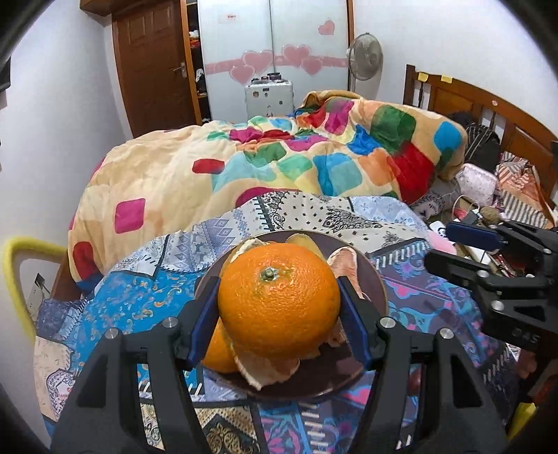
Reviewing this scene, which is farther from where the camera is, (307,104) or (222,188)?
(307,104)

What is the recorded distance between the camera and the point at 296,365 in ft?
0.42

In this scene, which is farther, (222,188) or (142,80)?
(142,80)

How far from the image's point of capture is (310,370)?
0.15m

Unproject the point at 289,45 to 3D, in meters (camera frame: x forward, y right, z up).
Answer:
(1.390, 0.082, 1.568)

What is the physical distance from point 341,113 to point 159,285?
0.78 meters

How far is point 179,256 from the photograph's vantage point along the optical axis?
0.37 metres

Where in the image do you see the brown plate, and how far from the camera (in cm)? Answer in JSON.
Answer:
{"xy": [378, 279], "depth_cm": 19.8}

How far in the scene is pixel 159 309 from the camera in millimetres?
206

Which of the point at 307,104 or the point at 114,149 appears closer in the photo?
the point at 114,149

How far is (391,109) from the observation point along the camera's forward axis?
52.5cm

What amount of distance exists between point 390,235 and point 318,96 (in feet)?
2.79

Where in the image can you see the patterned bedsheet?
(401, 224)

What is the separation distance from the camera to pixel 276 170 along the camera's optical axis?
0.49m

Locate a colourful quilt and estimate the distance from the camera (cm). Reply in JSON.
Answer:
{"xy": [279, 164], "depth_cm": 51.8}

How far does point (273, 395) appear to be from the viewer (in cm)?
12.7

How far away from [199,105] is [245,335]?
1972mm

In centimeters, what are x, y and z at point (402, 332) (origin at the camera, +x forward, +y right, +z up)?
(6.4, 4.7, -4.0)

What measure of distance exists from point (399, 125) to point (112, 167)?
84.9 cm

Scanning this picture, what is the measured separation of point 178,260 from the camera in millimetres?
365
